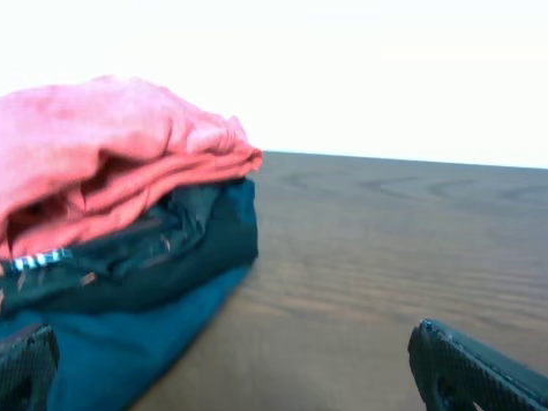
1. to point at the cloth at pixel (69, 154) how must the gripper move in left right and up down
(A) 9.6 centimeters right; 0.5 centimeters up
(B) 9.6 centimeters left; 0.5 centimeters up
B
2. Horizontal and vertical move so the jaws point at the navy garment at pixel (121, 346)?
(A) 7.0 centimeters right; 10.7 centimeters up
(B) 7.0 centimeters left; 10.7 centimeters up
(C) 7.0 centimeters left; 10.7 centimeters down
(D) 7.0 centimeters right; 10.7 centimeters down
C
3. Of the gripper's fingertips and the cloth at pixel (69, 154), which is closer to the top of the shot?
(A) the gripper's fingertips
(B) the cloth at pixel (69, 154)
B
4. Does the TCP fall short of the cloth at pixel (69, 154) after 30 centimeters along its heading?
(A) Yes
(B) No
B
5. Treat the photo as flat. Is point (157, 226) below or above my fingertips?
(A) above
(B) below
A
